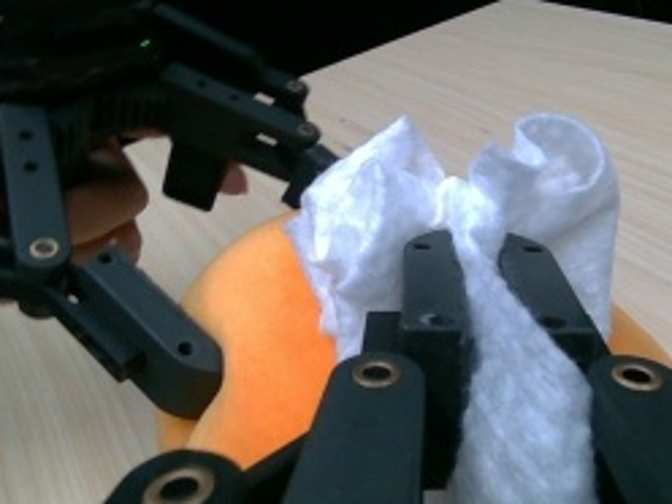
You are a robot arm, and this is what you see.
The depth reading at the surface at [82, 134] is 7 inches.
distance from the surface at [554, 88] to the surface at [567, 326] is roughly 17 inches
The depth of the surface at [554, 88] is 18 inches.
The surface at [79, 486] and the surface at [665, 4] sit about 67 inches from each other.
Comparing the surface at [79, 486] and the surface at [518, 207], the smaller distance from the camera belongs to the surface at [518, 207].
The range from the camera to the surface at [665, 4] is 57 inches.
